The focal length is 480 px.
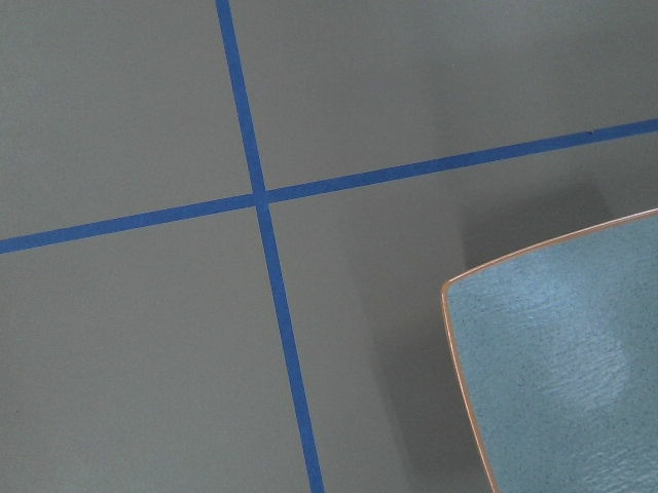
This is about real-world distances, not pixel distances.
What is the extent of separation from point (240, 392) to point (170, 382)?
54 millimetres

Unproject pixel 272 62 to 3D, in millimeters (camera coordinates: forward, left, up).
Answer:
(369, 43, 144)

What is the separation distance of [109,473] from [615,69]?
19.96 inches

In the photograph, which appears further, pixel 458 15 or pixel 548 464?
pixel 458 15

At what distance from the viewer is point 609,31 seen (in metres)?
0.38

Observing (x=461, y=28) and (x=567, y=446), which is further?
(x=461, y=28)

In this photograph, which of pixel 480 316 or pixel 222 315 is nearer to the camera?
pixel 480 316

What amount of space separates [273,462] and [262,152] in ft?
0.79

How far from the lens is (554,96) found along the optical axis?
0.38 metres

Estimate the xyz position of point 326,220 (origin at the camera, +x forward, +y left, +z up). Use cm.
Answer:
(37.0, 0.2, 2.2)

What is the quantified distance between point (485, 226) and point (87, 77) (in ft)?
1.07

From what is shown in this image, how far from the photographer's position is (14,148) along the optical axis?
359 mm

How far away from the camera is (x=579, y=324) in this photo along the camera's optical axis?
322mm

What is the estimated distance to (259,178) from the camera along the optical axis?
36.8cm

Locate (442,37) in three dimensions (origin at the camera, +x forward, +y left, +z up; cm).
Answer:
(37.5, -8.9, 16.6)

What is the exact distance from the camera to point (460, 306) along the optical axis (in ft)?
1.03

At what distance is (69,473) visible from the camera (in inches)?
14.18

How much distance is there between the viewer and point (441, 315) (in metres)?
0.37

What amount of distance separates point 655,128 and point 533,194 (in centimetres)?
11.5

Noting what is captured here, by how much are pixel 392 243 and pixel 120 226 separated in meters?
0.21

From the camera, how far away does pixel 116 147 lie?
1.190ft
